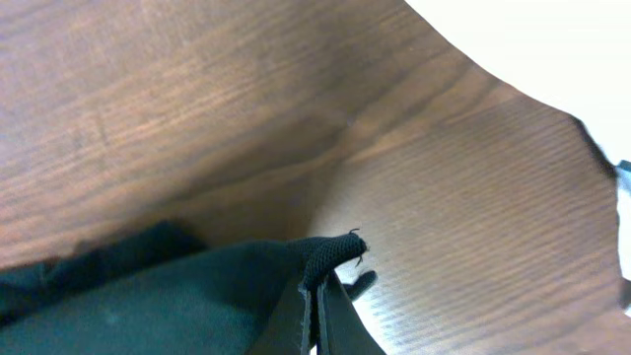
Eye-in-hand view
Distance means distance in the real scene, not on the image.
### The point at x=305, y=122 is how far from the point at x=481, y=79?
12.8 cm

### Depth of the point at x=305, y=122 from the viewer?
23.5 cm

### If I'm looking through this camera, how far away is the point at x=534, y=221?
22.0 cm

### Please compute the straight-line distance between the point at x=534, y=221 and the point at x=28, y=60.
40.3 cm

